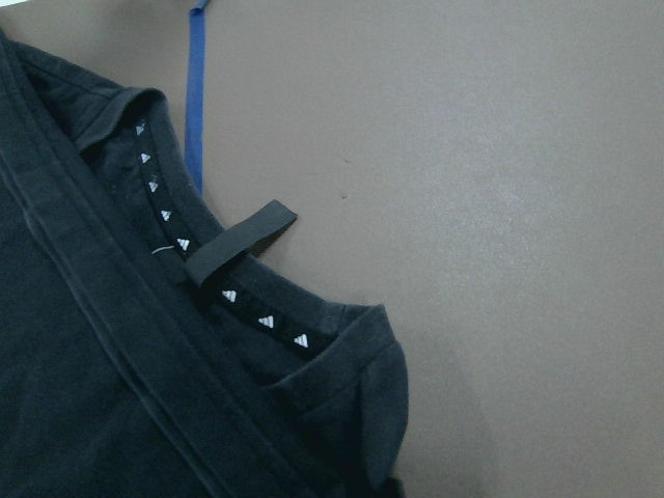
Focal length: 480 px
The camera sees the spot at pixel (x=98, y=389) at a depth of 19 centimeters.
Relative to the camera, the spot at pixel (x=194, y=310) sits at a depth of 20 centimeters.
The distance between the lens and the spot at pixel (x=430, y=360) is 19 centimeters.
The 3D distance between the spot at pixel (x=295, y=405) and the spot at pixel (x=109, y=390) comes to 8 centimeters.
